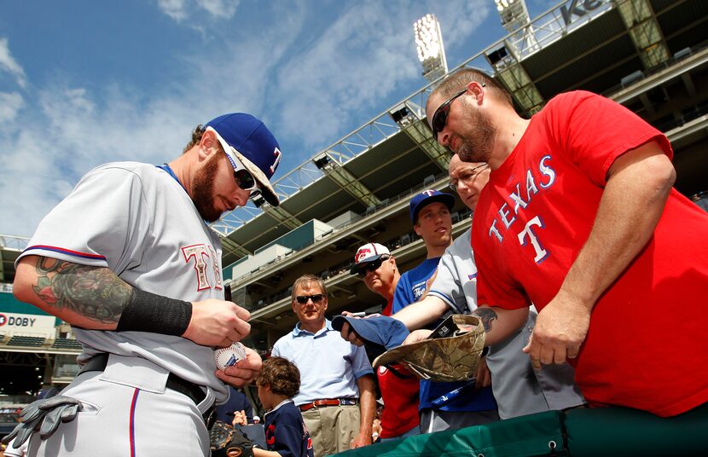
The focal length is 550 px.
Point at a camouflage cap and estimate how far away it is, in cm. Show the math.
Location: (443, 353)
Opposite edges: (374, 367), (484, 342)
Apparent size = √((484 − 374)² + (367 − 342)²) = 113 px
Real size ≈ 23.8 cm
Distance from the camera = focal length × real size / apparent size = 550 × 23.8 / 113 = 115.8 cm
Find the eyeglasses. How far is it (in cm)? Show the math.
Location: (238, 168)
Opposite edges: (211, 127), (256, 195)
Apparent size = √((256 − 211)² + (195 − 127)²) = 82 px
Real size ≈ 21.0 cm
Distance from the camera = focal length × real size / apparent size = 550 × 21.0 / 82 = 140.9 cm
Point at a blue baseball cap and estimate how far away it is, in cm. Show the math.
Location: (250, 148)
Opposite edges: (226, 114), (279, 204)
Apparent size = √((279 − 226)² + (204 − 114)²) = 104 px
Real size ≈ 27.6 cm
Distance from the camera = focal length × real size / apparent size = 550 × 27.6 / 104 = 146.0 cm
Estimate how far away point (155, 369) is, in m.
1.105
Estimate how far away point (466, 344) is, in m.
1.149
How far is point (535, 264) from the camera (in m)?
1.218
